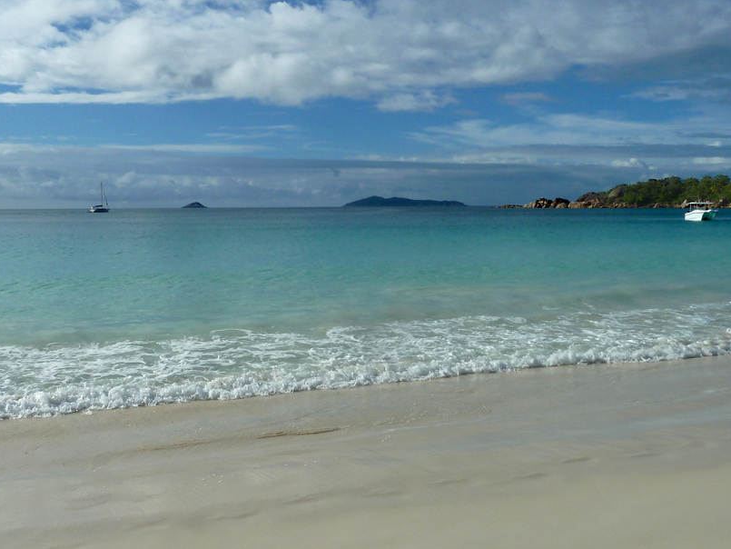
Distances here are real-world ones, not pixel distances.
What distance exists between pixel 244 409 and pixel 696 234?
186 ft

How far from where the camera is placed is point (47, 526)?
4116mm

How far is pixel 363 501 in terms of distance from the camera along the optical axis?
4626 mm

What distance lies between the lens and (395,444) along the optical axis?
233 inches

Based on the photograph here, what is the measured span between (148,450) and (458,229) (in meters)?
61.6

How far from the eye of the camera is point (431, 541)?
404 cm

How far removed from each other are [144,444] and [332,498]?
2346mm

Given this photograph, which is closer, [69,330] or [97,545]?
[97,545]

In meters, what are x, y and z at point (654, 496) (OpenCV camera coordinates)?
(2.24, 1.75, 4.80)

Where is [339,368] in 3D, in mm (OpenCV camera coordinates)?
(-422, 1434, 8768)

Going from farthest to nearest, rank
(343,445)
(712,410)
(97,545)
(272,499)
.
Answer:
(712,410), (343,445), (272,499), (97,545)

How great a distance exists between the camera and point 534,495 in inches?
188

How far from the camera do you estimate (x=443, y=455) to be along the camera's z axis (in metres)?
5.60

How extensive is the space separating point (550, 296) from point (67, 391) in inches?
506

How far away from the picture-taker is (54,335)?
10.7m

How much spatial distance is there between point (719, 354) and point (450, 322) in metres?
4.67

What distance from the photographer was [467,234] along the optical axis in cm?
5320

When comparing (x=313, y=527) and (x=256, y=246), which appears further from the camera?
(x=256, y=246)

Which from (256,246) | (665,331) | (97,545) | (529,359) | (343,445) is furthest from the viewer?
(256,246)

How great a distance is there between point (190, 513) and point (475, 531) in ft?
7.00

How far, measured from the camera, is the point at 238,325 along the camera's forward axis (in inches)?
468

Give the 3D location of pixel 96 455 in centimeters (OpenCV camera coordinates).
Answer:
(-269, 182, 552)
